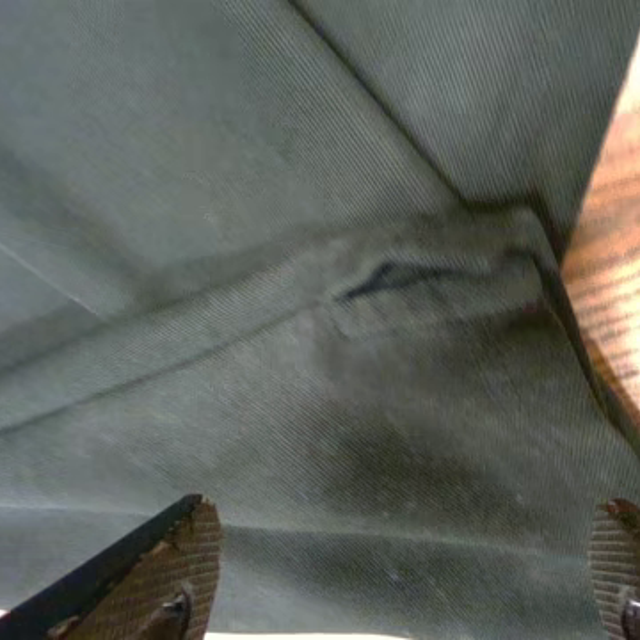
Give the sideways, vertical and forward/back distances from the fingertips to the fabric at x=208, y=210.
Left 4.9 centimetres / up 3.6 centimetres / forward 7.0 centimetres
